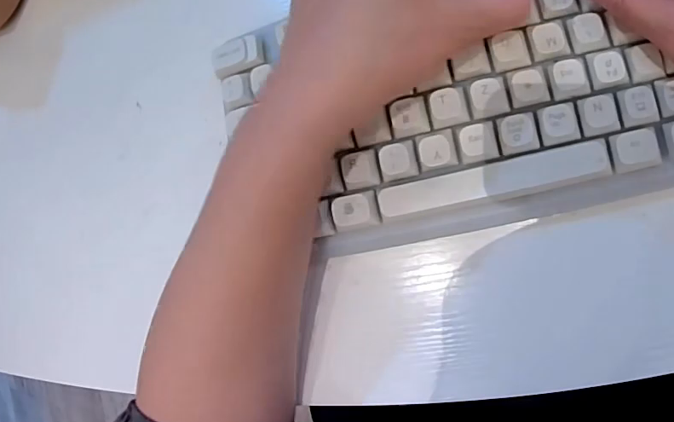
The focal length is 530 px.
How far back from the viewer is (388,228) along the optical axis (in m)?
0.248

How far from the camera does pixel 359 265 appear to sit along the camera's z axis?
269 mm

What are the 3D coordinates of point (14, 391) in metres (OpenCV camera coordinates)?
(-1.201, 0.674, 1.579)

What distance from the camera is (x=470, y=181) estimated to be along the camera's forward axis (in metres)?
0.224

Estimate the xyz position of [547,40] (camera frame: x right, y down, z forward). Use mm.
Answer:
(92, -75, 209)

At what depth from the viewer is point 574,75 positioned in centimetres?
20.6

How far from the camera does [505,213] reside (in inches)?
9.10

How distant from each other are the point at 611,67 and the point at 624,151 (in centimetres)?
3.8

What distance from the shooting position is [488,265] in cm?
24.4

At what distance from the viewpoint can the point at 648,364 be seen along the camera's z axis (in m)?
0.212

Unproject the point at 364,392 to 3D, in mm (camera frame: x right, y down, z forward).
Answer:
(13, 97, 268)

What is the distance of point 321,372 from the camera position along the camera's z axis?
27.6 cm

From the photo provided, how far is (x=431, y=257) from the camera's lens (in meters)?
0.255
